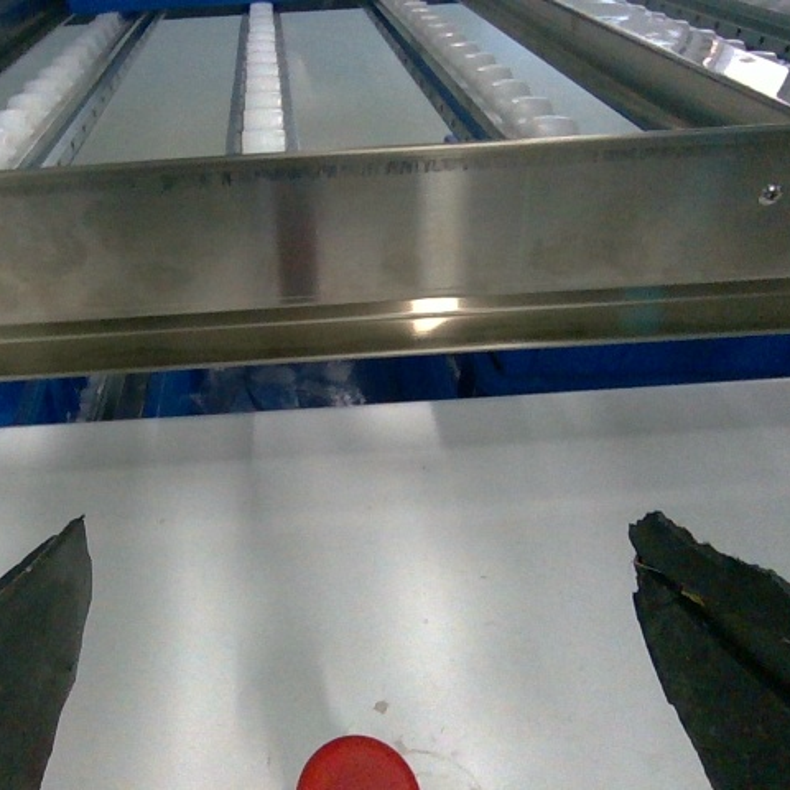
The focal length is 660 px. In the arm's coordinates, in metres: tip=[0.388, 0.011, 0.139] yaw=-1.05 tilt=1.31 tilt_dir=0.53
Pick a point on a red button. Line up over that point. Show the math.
Red button: pixel (356, 767)
Where the gripper would land: below the picture
Gap right in the picture ≈ 0.002 m
Gap up in the picture ≈ 0.009 m
Picture right, in the arm's axes = (cos(yaw), sin(yaw)) = (cos(-1.05), sin(-1.05)) = (0.498, -0.867)
Picture up, in the arm's axes = (-sin(yaw), cos(yaw)) = (0.867, 0.498)
Move = gap right × picture right + gap up × picture up = 0.002 × (0.498, -0.867) + 0.009 × (0.867, 0.498) = (0.009, 0.003) m
Target = tip + move = (0.388, 0.011) + (0.009, 0.003) = (0.397, 0.014) m
Length of the move = √(0.009² + 0.003²) = 0.009 m
Lined up already (within 0.02 m)? 0.009 < 0.02, so yes
